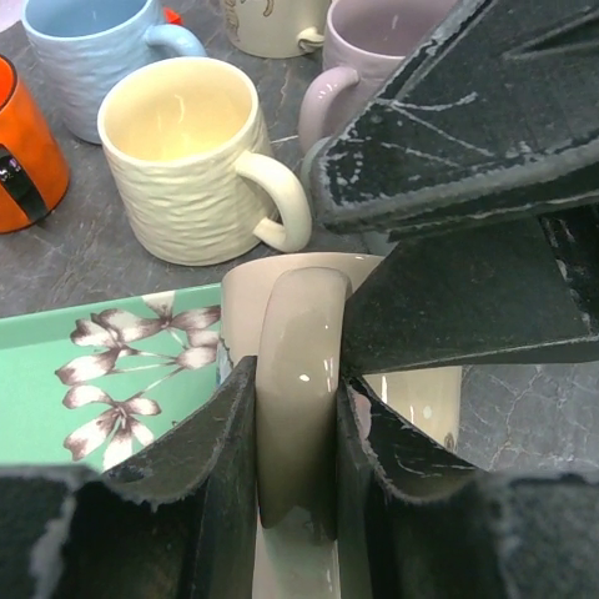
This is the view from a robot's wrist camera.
### Of the lilac mug at (378,30) or the cream mug at (205,186), which would a right-moving sweep hit last?
A: the cream mug
B: the lilac mug
B

### Which border of the frame, left or right, lies nearest the green tray at (59,386)?
A: left
B: right
A

### Seen from the camera, does reaching the lilac mug at (378,30) from its right put the hand between the cream mug at (205,186) and the lilac mug at (378,30)?
A: no
B: yes
A

### Would taping a card over the right half of the image leave the green tray at (59,386) mostly uncovered?
A: no
B: yes
B

